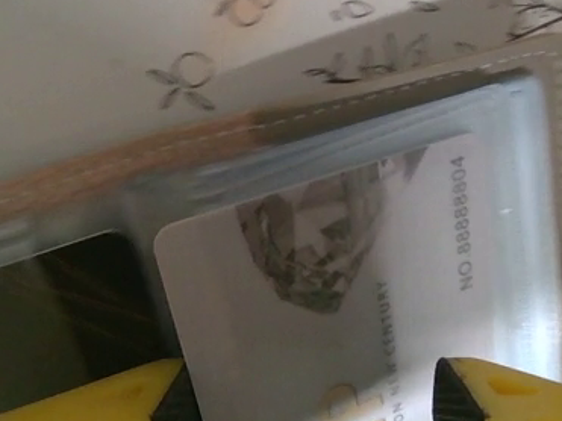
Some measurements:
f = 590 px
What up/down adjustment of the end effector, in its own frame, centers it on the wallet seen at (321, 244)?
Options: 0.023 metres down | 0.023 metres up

0.023 metres up

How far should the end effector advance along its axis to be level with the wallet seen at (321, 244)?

0.006 metres.

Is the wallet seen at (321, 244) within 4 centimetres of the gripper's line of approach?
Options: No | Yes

Yes

